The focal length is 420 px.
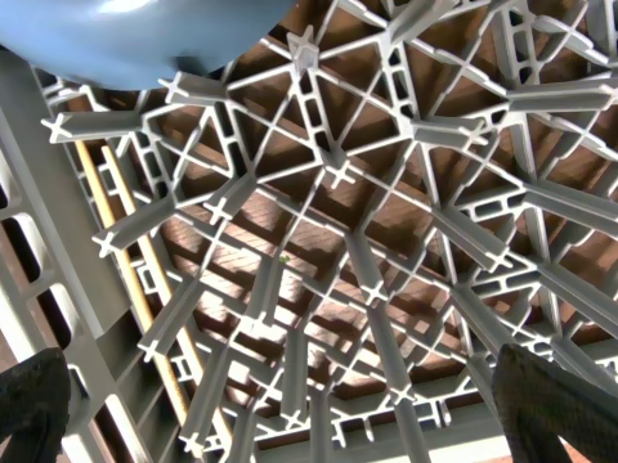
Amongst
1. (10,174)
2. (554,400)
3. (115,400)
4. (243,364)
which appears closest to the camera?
(554,400)

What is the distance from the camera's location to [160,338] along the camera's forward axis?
199mm

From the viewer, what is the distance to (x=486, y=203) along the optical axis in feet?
0.828

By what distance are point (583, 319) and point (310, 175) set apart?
0.195m

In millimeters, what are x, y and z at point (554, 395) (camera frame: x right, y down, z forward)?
(42, 28, 74)

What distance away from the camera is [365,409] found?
11.44 inches

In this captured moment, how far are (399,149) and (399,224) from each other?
46 millimetres

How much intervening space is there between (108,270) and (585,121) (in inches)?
11.31

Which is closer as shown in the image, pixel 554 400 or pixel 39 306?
pixel 554 400

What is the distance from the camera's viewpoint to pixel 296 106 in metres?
0.238

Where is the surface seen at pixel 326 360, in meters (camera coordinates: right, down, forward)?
(0.012, 0.090, 0.291)

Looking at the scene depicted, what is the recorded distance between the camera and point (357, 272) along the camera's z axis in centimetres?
21.1

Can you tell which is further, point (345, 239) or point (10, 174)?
point (345, 239)

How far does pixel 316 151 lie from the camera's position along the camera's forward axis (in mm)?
237

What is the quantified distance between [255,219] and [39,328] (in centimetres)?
13.0

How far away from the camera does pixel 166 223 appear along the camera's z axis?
0.262 meters

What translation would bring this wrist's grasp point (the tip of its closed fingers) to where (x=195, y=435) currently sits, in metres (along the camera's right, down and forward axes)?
(-0.054, 0.071, 0.118)

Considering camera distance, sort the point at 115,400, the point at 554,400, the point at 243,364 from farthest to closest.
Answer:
the point at 243,364, the point at 115,400, the point at 554,400

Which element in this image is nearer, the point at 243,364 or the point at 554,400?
the point at 554,400

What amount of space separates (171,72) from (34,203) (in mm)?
102

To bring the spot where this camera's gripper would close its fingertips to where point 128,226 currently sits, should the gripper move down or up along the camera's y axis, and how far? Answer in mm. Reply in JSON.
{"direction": "up", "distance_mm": 37}

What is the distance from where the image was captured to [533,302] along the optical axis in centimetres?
27.6

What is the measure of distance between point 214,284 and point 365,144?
132 mm

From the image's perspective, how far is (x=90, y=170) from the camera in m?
0.238

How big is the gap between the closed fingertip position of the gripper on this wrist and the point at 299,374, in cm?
15.5

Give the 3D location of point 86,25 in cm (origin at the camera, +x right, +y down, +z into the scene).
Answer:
(-7.9, -7.4, 14.3)

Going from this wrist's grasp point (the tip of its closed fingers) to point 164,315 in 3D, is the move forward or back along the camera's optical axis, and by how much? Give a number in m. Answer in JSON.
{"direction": "forward", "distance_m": 0.120}
